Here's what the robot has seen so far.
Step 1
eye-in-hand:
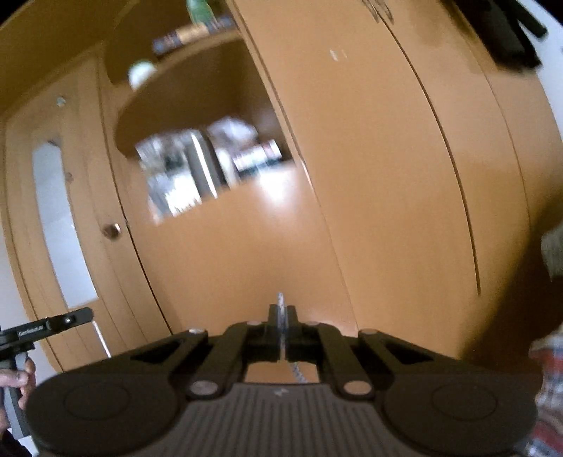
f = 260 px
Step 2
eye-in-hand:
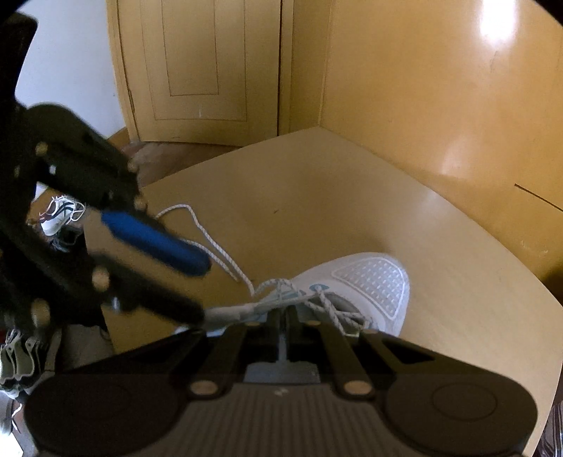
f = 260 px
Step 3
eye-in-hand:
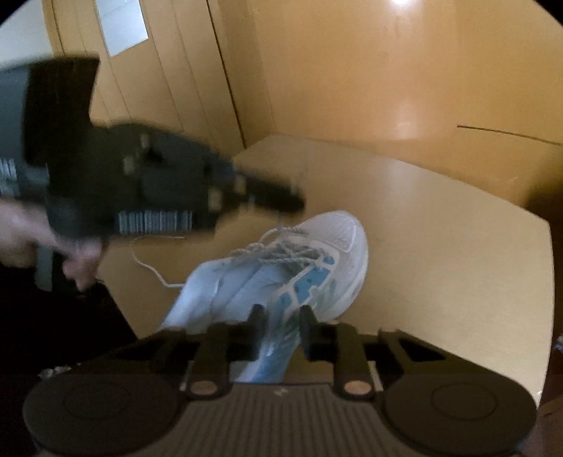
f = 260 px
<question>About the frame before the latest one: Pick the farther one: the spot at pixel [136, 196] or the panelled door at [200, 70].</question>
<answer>the panelled door at [200, 70]</answer>
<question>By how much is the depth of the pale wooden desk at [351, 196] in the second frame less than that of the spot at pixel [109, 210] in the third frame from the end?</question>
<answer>21.5 inches</answer>
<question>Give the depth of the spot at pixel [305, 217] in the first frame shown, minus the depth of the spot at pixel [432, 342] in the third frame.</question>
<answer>12.4 inches</answer>
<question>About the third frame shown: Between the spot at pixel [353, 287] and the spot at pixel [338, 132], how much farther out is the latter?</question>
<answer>11.2 inches</answer>
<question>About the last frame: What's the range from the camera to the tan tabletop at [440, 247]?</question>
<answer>11.5 inches</answer>
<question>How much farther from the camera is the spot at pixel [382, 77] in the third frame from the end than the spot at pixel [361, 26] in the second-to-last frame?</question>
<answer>7.3 inches</answer>
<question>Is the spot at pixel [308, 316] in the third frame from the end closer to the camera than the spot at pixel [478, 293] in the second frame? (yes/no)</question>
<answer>no</answer>
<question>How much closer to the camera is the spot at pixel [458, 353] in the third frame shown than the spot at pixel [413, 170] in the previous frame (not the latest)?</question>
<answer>9.9 inches</answer>
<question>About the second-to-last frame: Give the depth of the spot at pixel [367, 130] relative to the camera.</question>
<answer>18.3 inches</answer>
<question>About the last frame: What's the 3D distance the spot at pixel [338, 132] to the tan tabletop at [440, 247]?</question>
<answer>13.6 inches</answer>
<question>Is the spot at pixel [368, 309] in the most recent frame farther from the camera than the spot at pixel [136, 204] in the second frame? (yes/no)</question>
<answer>yes</answer>
